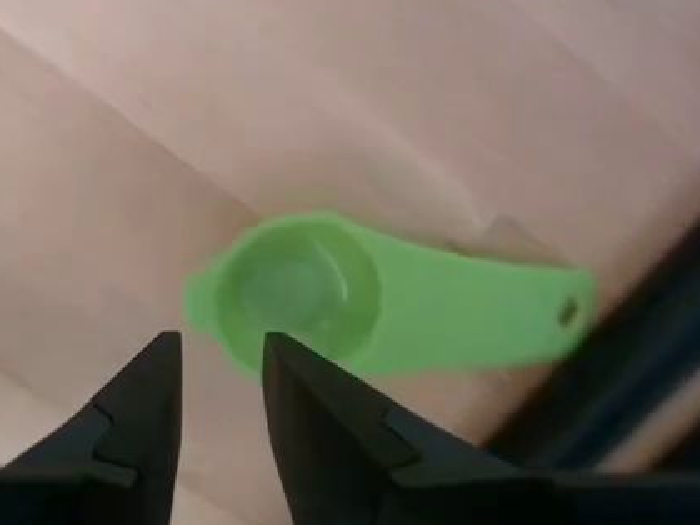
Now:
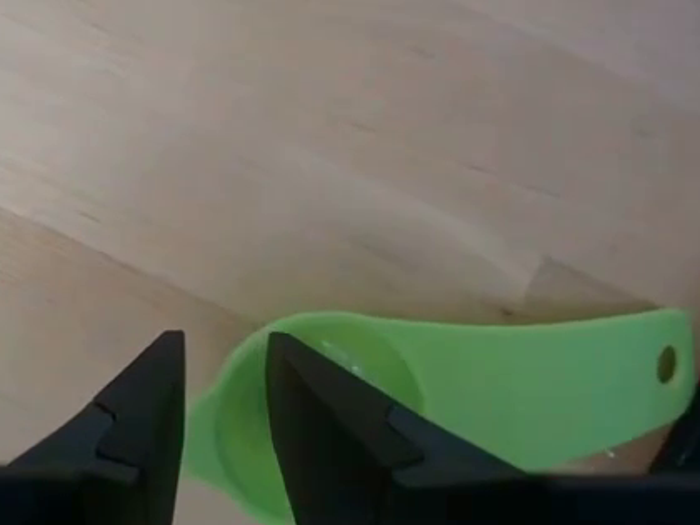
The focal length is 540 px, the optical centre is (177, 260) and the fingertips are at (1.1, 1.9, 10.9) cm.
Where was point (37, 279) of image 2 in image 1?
[88, 146]
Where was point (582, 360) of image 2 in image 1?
[505, 293]
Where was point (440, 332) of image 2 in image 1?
[406, 247]
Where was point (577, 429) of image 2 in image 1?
[486, 344]
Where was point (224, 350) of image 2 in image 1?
[231, 233]
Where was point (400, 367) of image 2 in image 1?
[369, 268]
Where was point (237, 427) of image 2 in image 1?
[233, 304]
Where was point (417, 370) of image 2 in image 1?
[383, 275]
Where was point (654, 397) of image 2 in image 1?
[548, 332]
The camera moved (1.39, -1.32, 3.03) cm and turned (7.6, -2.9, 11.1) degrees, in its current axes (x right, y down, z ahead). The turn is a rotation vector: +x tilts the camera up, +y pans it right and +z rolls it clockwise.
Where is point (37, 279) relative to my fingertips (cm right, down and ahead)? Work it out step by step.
Same point in image 1: (88, 146)
Lens distortion: small
Without the rotation = (88, 146) rotated by (-7.6, 2.9, -11.1) degrees = (104, 235)
Shift in x = 104 - 37 = 67 px
Pixels from centre = 104 - 177 = -73 px
Depth = (focal length * move right - pixels from centre * move ahead) / shift = (540 * 1.39 - (-73) * 3.03) / 67 = (750.6 - (-221.19)) / 67 = 971.79 / 67 = 14.5 cm
Right of the camera = (x - centre x) * depth / focal length = (37 - 177) * 14.5 / 540 = -3.8 cm
Down from the camera = (y - centre y) * depth / focal length = (279 - 260) * 14.5 / 540 = 0.5 cm
From the fingertips = (right, down, depth) - fingertips = (-3.8, 0.5, 14.5) - (1.1, 1.9, 10.9) = (-4.9, -1.4, 3.6) cm
Between the fingers? no
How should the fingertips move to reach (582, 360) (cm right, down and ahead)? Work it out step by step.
Same point in image 1: (505, 293)
Lens distortion: small
Without the rotation = (505, 293) rotated by (-7.6, 2.9, -11.1) degrees = (554, 298)
Shift in y = 298 - 360 = -62 px
Pixels from centre = 298 - 260 = 38 px
Depth = (focal length * move down - pixels from centre * move ahead) / shift = (540 * (-1.32) - 38 * 3.03) / (-62) = (-712.8 - 115.14) / (-62) = -827.94 / (-62) = 13.4 cm
Right of the camera ~ 10.2 cm
Down from the camera ~ 2.5 cm
From the fingertips = (right, down, depth) - fingertips = (10.2, 2.5, 13.4) - (1.1, 1.9, 10.9) = (9.1, 0.6, 2.5) cm
Between the fingers? no
